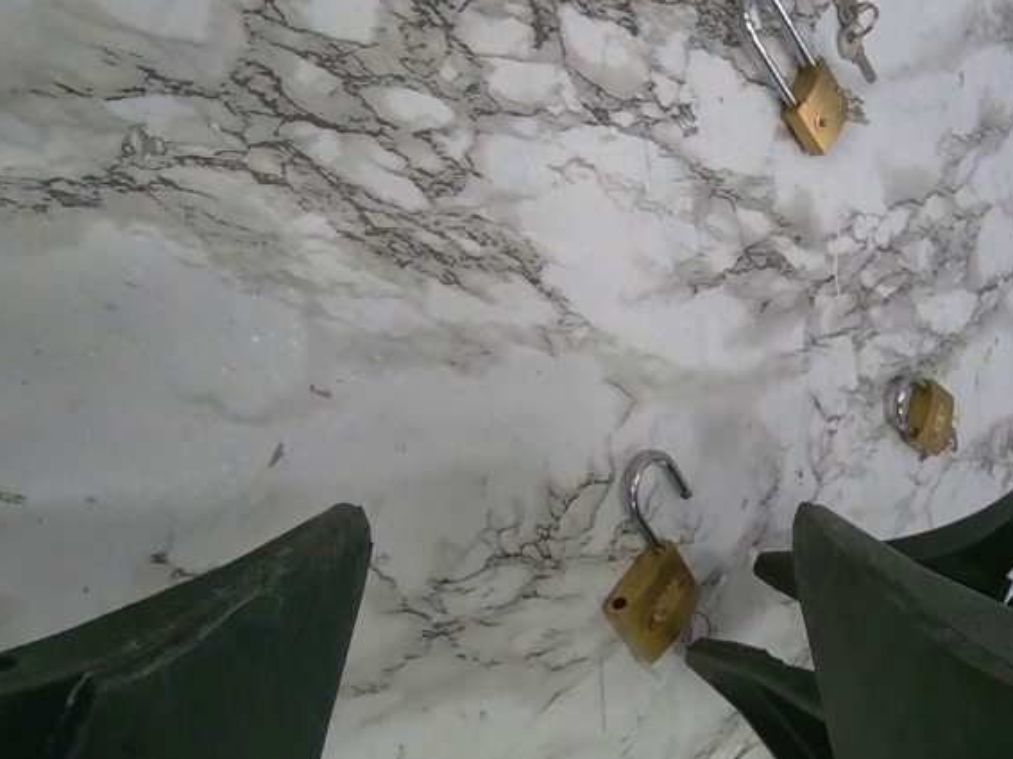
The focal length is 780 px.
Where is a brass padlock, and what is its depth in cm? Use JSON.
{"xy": [922, 412], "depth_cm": 42.4}
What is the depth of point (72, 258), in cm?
16.5
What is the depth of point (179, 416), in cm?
18.3
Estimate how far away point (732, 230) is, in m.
0.31
